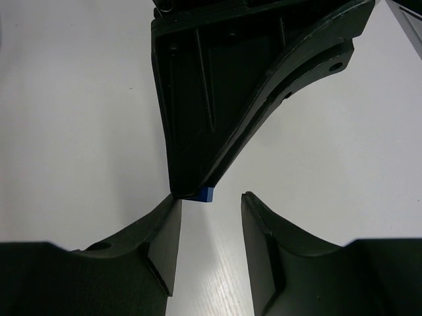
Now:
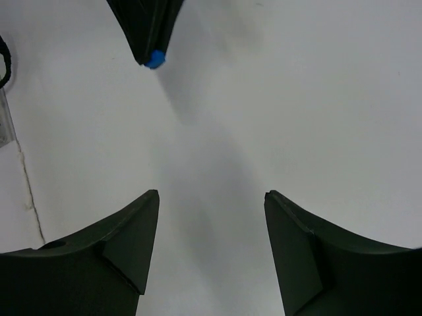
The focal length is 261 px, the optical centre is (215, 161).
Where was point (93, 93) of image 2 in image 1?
[98, 123]
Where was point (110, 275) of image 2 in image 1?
on the gripper
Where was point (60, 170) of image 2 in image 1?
[31, 213]
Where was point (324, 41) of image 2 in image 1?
[359, 148]
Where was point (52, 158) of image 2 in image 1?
[21, 194]
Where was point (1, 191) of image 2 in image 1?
out of view
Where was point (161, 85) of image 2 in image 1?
hidden
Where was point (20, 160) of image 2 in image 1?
out of view
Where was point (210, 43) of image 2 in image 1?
hidden
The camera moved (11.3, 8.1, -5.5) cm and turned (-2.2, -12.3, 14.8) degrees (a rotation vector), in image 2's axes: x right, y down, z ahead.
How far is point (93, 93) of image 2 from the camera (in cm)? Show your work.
In image 1: (98, 123)
Lens distortion: small
Without the rotation = (98, 123) rotated by (2.2, 12.3, -14.8) degrees = (153, 138)
Disparity in x = 153 − 93 = 60 px
Pixels from centre = 153 − 215 = -62 px
Depth = (focal length × move right − pixels from centre × move ahead) ÷ disparity = (261 × 11.3 − (-62) × (-5.5)) ÷ 60 = (2949.3 − 341) ÷ 60 = 2608.3 ÷ 60 = 43.5 cm
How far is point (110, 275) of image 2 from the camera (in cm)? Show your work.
In image 1: it moves with the camera, so can't triangulate
Depth ≈ 8.2 cm
